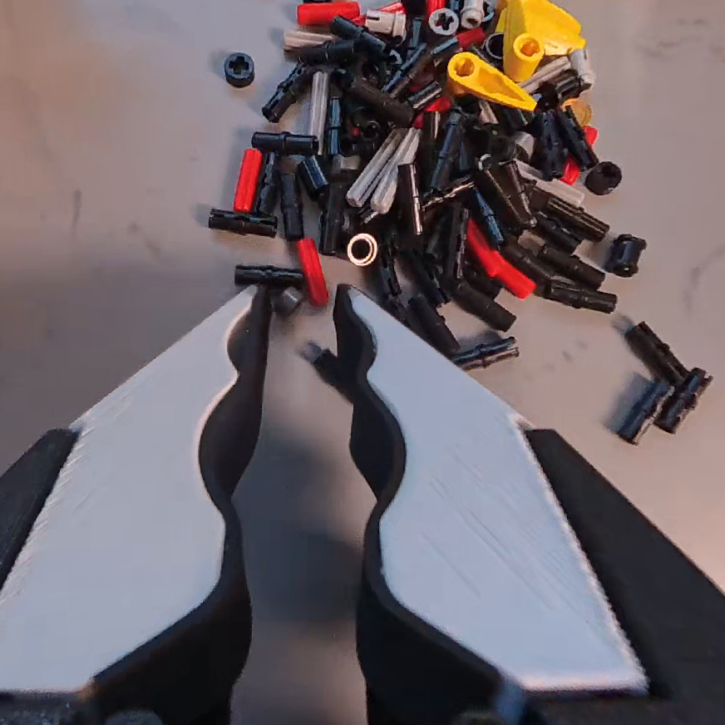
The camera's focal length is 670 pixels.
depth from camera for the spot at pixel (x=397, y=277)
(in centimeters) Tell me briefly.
Depth: 16.0 cm.
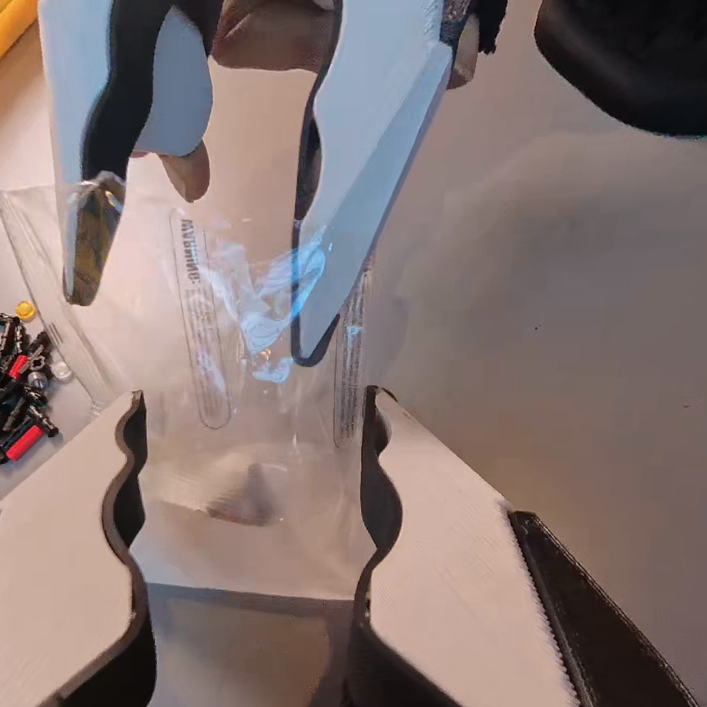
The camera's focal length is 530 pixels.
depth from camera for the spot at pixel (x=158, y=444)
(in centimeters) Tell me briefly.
Depth: 14.2 cm.
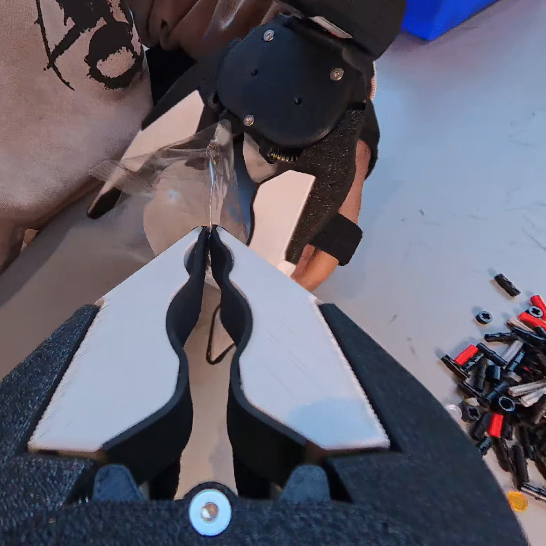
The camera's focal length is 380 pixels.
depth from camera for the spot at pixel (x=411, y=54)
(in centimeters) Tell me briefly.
Depth: 41.7 cm.
